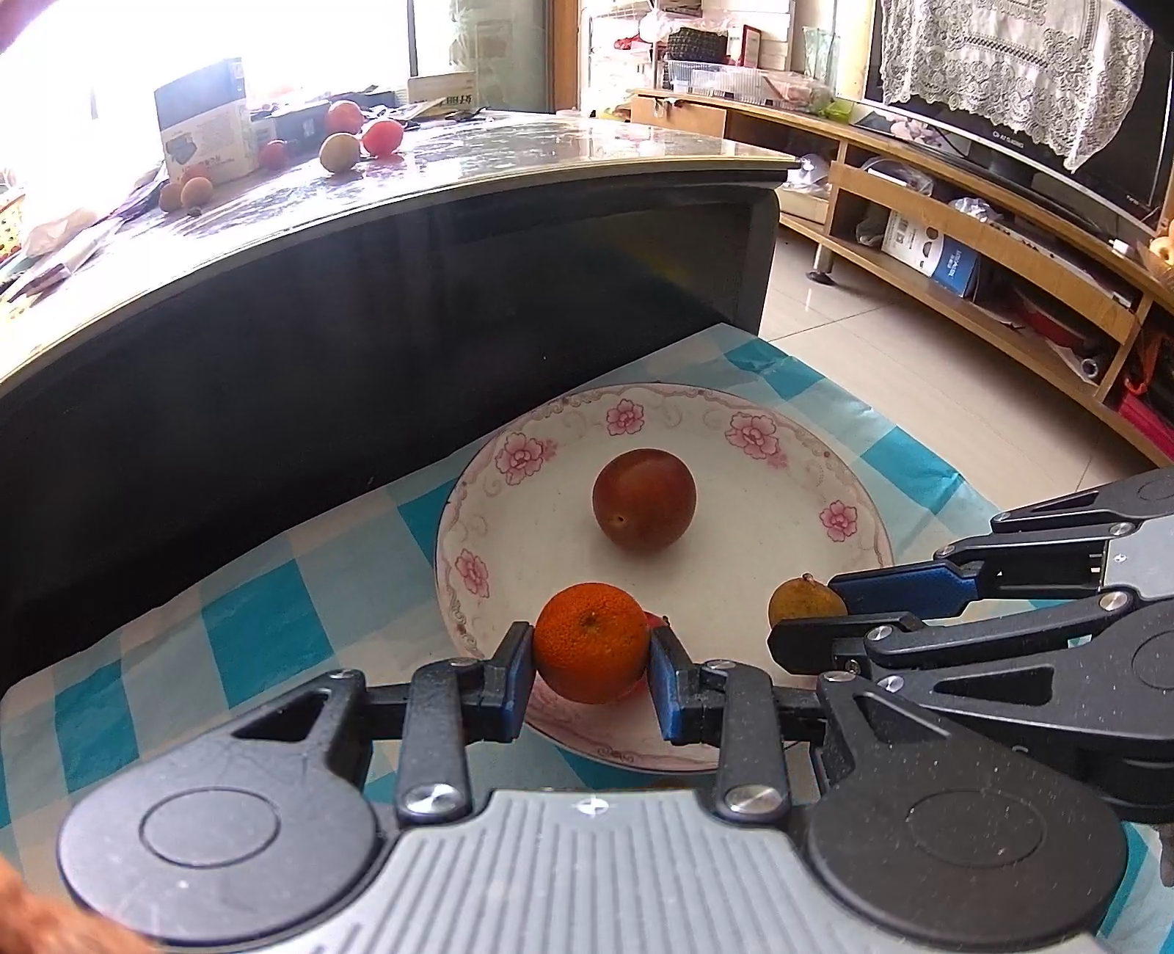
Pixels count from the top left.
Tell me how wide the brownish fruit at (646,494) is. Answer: Roughly 4.2 cm
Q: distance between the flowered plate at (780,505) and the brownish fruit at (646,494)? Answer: Roughly 7.4 cm
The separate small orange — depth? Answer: Roughly 13.8 cm
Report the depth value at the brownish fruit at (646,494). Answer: Roughly 20.9 cm
